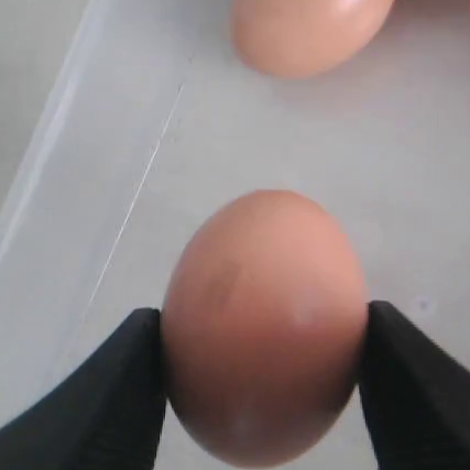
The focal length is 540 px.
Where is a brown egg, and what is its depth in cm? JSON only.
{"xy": [266, 309], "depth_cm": 9.2}
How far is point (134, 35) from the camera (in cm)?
24.6
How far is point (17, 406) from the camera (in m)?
0.236
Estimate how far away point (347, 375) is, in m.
0.098
